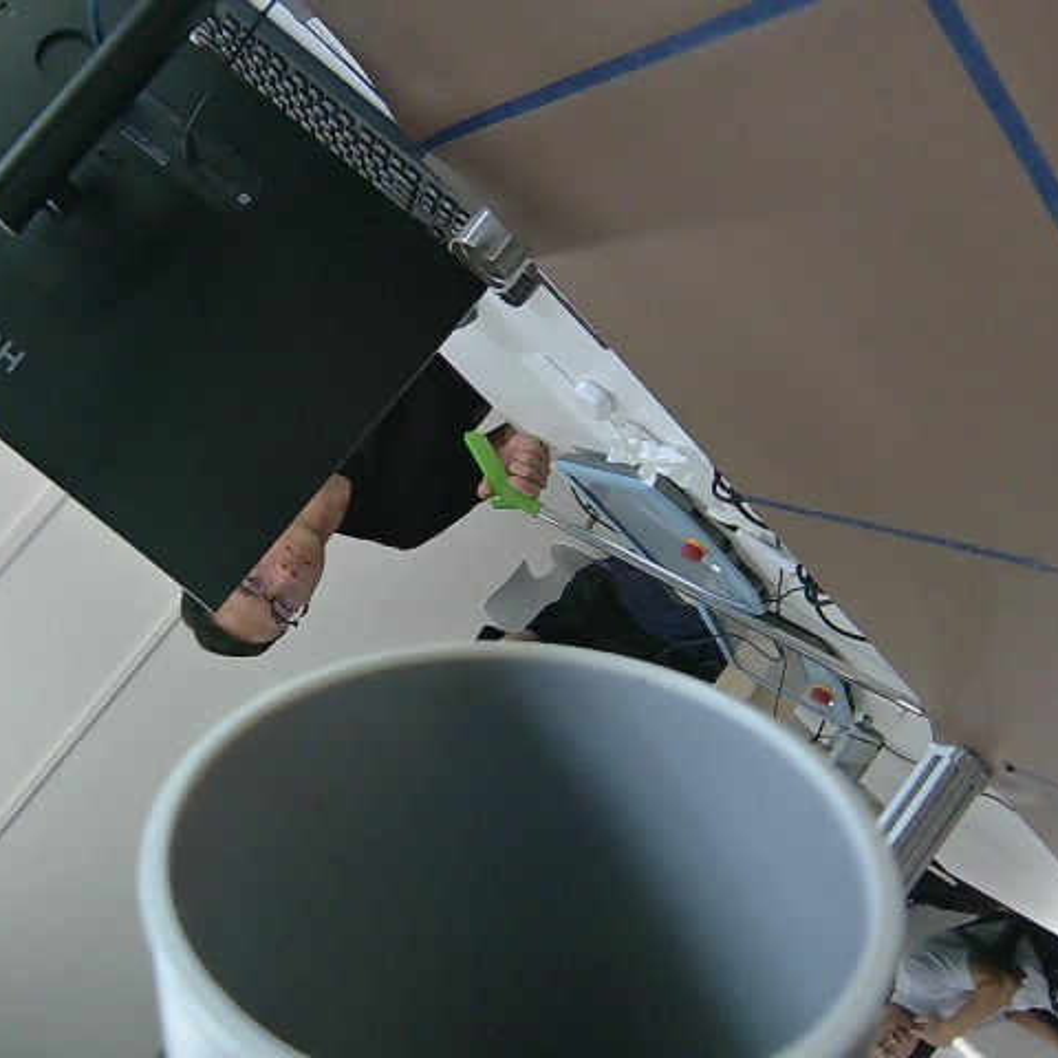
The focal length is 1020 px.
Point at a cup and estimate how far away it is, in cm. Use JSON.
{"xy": [483, 847], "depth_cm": 15.5}
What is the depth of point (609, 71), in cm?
51.2
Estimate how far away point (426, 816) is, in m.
0.15
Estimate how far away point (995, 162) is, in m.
0.40
